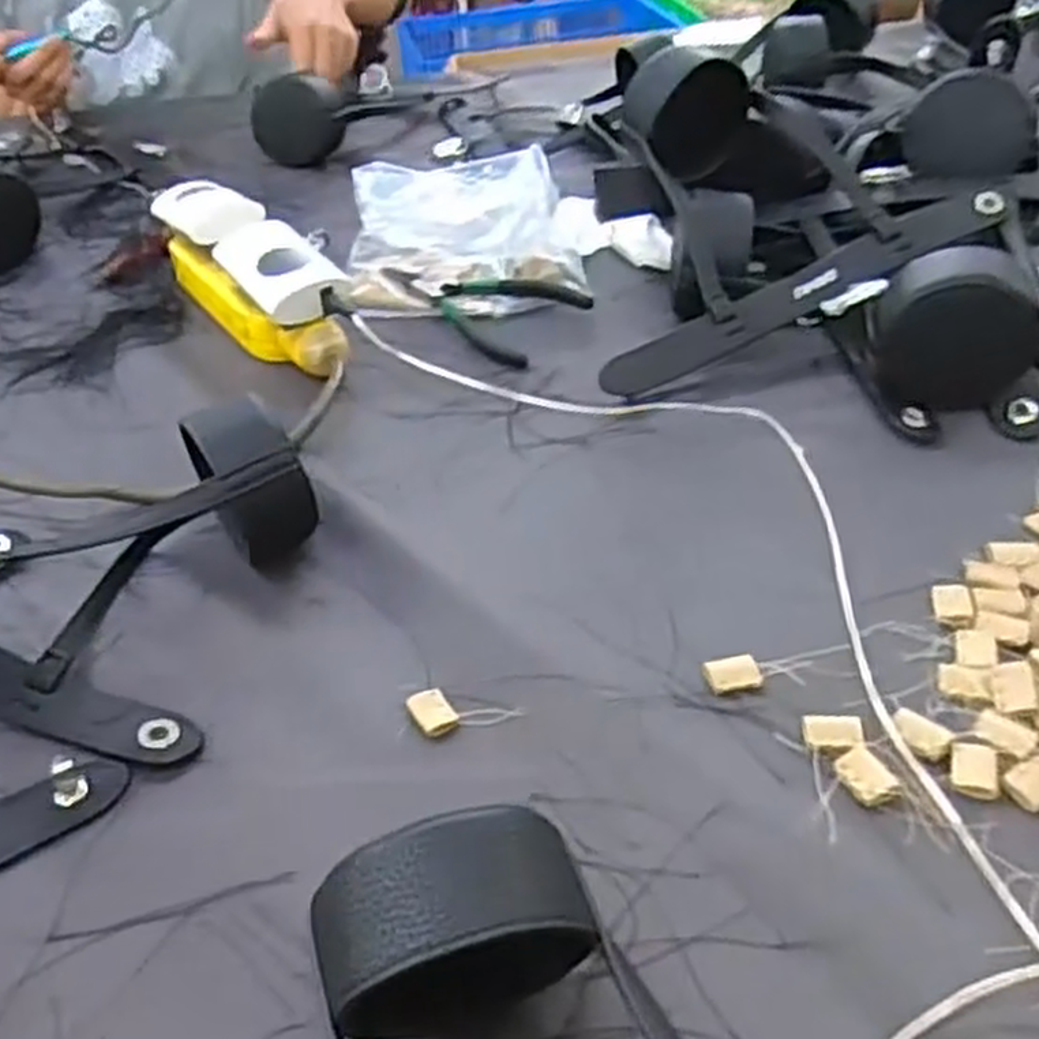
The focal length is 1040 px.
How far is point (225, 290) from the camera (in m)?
0.66
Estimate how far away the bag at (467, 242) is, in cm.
69.6
